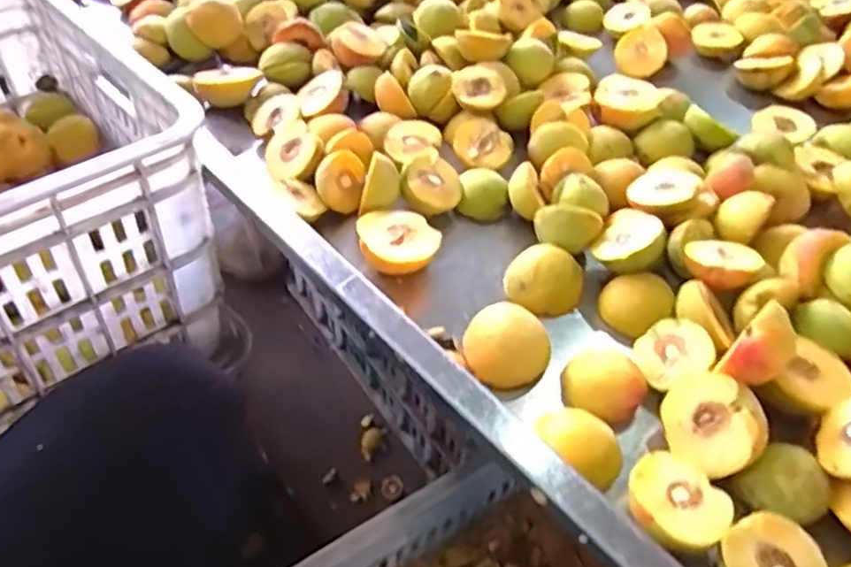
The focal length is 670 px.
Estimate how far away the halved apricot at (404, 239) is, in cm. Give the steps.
Edges: (357, 237), (442, 237)
True size ≈ 7.6 cm
Apparent size = 442 − 357 = 85 px
Depth = focal length × true size / apparent size = 670 × 7.6 / 85 = 59.9 cm
